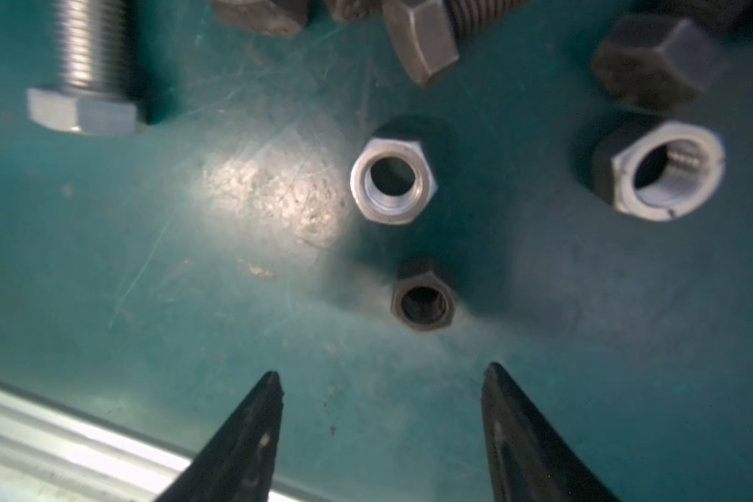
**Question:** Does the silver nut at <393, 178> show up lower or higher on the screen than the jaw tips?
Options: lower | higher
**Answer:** higher

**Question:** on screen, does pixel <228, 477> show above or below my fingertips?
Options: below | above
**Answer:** below

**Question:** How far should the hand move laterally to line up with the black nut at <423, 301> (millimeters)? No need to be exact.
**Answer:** Right 18 mm.

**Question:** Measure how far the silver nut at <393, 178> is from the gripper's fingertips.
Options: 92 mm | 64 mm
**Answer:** 64 mm

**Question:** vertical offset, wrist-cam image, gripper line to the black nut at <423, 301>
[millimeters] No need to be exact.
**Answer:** Up 18 mm.

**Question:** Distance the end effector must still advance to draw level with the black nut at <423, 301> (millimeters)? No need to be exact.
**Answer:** 20 mm.

